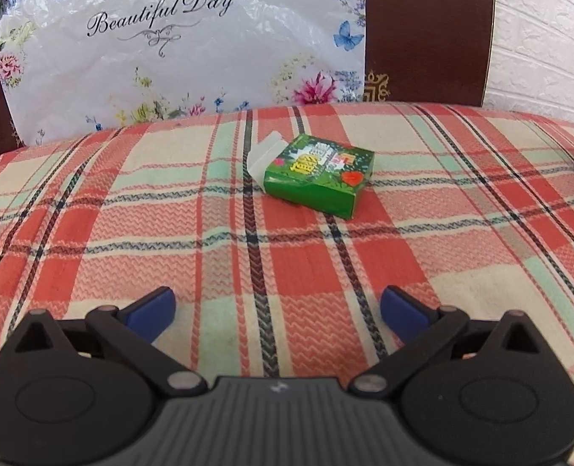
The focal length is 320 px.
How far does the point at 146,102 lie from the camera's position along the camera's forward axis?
0.312 meters

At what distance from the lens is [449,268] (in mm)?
157

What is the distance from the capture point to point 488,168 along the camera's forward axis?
238 mm

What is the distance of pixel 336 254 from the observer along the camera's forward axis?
16.5 centimetres

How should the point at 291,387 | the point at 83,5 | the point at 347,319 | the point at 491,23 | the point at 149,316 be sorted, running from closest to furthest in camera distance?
1. the point at 291,387
2. the point at 149,316
3. the point at 347,319
4. the point at 83,5
5. the point at 491,23

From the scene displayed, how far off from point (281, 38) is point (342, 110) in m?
0.103

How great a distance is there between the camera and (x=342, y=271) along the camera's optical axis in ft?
0.510

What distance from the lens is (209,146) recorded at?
0.250 meters

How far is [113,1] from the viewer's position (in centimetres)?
22.6

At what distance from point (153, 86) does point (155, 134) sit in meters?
0.076

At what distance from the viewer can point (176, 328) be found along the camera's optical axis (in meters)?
0.130

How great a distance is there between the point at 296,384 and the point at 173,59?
1.099 ft

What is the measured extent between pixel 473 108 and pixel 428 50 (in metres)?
0.097

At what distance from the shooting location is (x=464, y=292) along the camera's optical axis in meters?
0.144

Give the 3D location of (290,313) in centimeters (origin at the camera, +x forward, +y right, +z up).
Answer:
(13.7, 0.2, -3.6)

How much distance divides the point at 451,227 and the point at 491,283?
0.048 m

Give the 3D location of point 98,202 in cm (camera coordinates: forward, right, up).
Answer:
(19.5, -13.3, 2.1)

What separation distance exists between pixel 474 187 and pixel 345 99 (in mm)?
196

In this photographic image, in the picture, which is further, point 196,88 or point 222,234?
point 196,88

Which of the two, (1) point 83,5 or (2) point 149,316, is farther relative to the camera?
(1) point 83,5

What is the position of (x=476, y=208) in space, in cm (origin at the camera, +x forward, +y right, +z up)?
(19.9, 13.7, 1.6)

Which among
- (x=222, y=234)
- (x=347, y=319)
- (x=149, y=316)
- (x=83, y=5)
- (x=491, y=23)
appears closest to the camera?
(x=149, y=316)

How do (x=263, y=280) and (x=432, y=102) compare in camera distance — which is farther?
(x=432, y=102)
